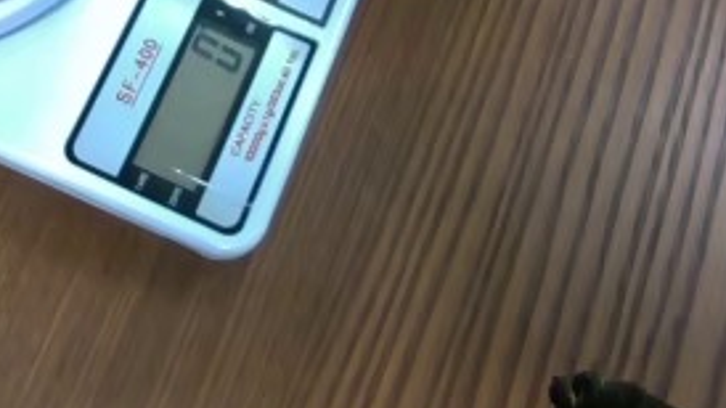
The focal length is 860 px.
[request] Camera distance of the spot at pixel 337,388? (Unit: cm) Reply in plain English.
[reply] Measured from the camera, the spot at pixel 337,388 is 26.0 cm away.
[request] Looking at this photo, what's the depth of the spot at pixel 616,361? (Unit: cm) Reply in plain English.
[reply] Along the camera's viewing axis, the spot at pixel 616,361 is 28.3 cm out.
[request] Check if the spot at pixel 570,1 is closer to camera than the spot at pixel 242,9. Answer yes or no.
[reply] No
